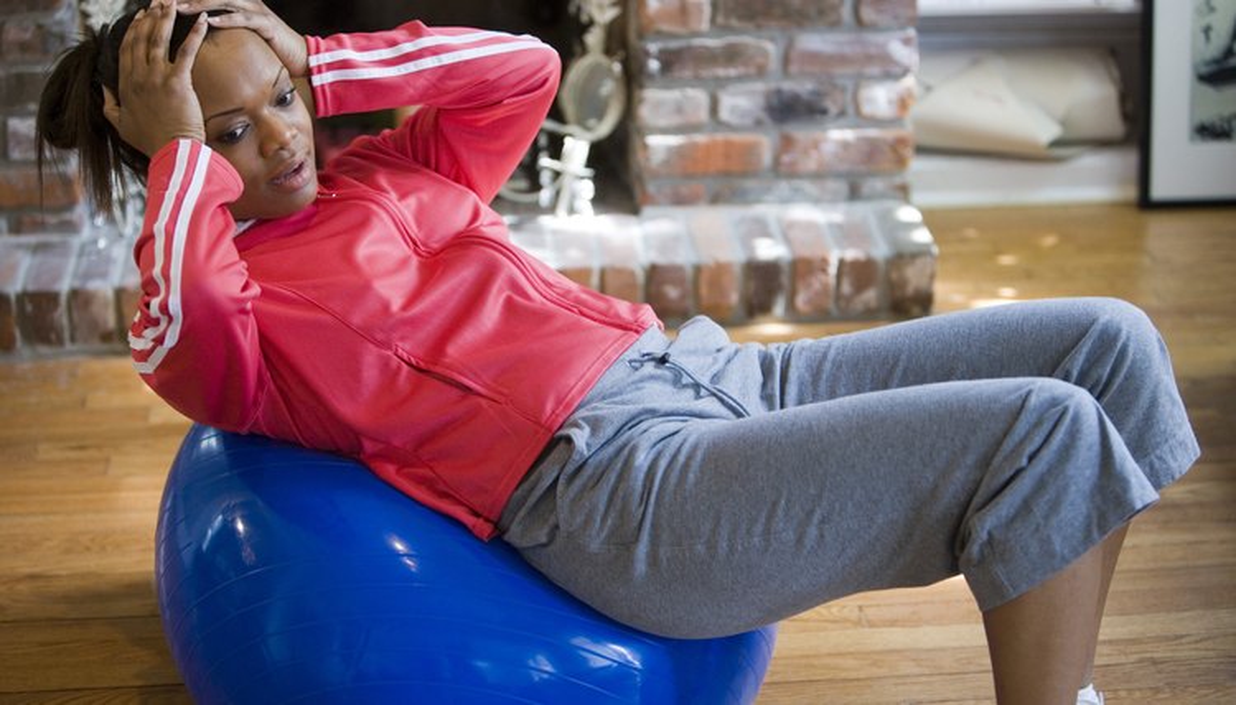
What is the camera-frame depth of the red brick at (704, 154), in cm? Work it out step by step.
Opposite edges: (637, 154), (771, 154)
Physical size parallel to the image plane ~ 24.5 cm
Size in pixels = 771 - 637 = 134 px
Focal length ~ 1580 px
Distance from the camera = focal length * physical size / size in pixels = 1580 * 24.5 / 134 = 288.9 cm
